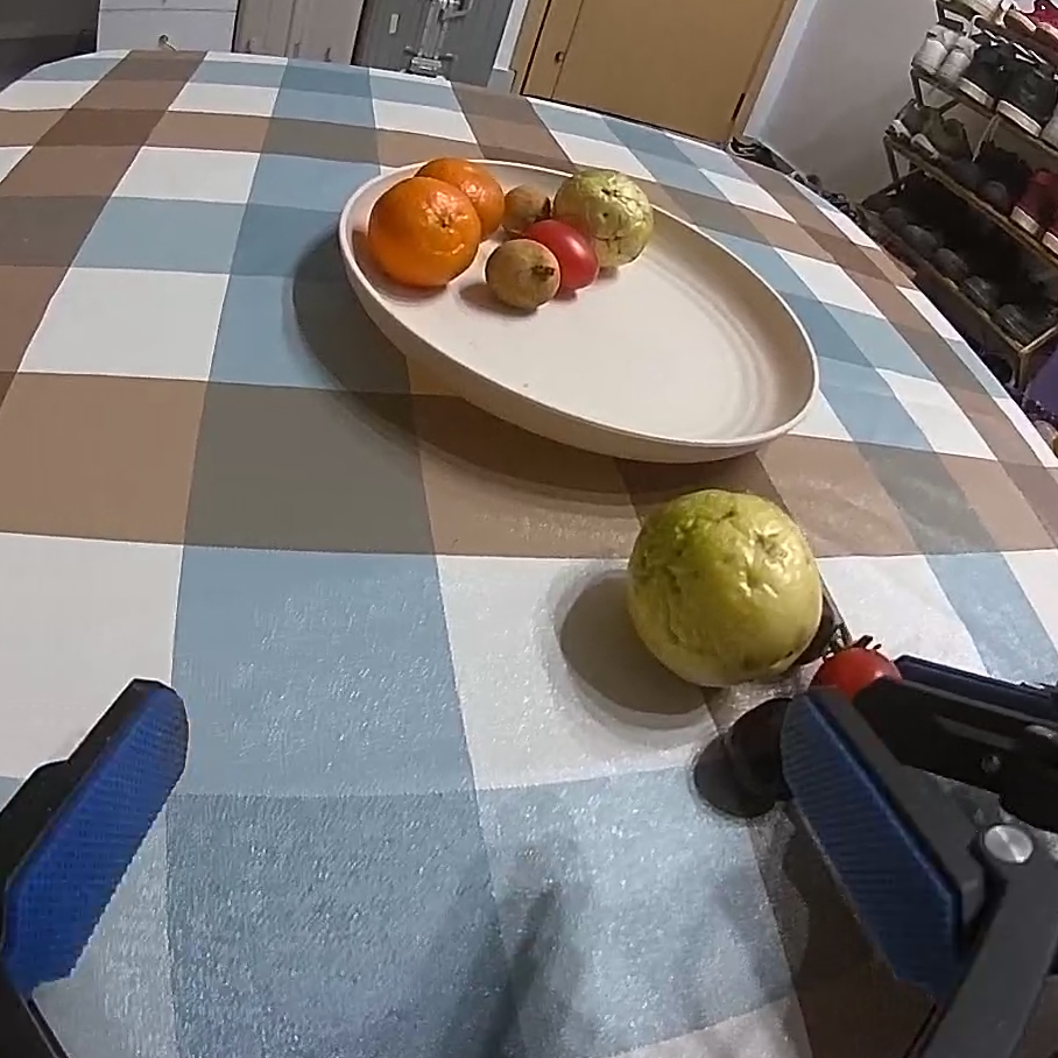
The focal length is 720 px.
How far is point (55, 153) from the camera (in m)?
0.296
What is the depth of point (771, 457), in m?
0.261
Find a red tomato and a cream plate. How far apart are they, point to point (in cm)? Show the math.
Red tomato: pixel (570, 246), depth ≈ 28.1 cm
Cream plate: pixel (674, 357), depth ≈ 28.5 cm
Difference in the image plane ≈ 6.2 cm
Depth difference = 28.5 − 28.1 = 0.4 cm
Total distance = √(difference in the image plane² + depth difference²) = √(6.2² + 0.4²) = 6.2 cm
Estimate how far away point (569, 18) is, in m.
2.031
